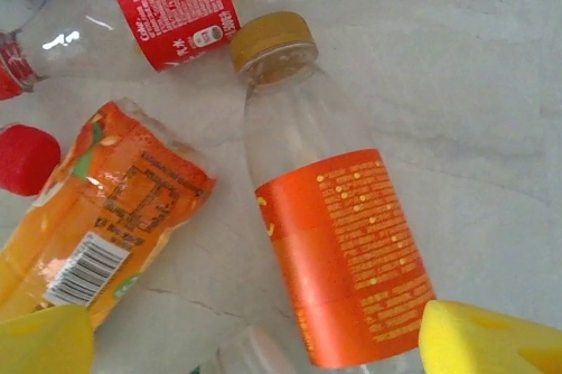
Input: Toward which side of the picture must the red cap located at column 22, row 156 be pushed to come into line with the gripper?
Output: Right.
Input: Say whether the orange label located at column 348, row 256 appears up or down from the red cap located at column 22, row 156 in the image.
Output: Down.
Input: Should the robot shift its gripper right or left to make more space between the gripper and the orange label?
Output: Left.
